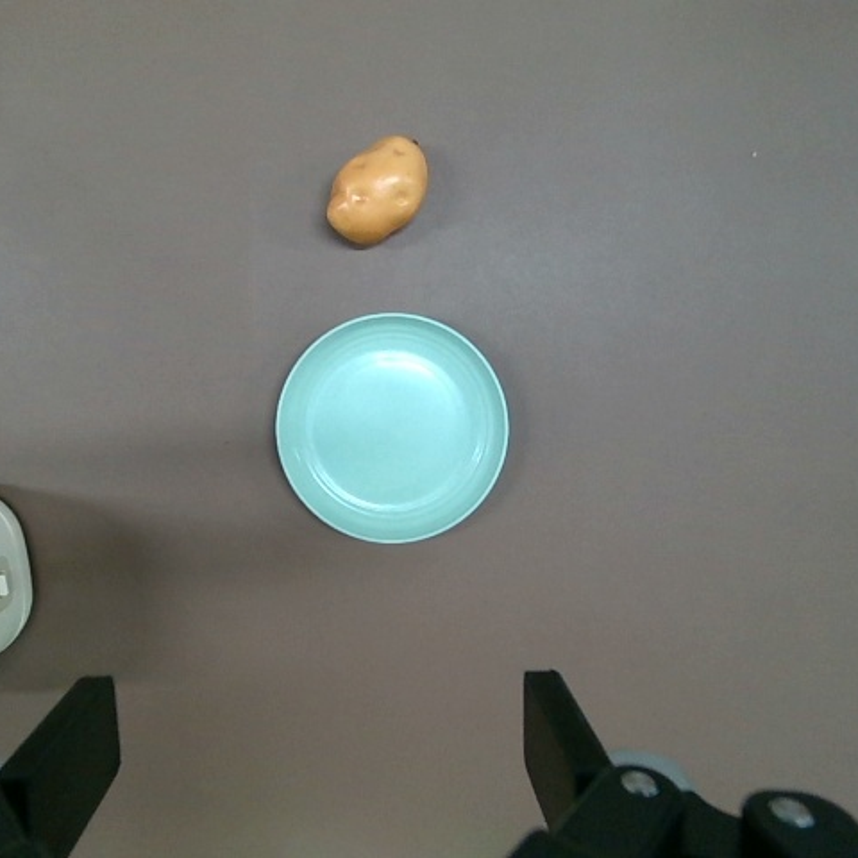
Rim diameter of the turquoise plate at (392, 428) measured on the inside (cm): 18.3
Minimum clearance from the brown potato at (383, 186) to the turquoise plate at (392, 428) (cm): 5.8
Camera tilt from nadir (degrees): 8
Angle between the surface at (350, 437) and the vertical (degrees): 89
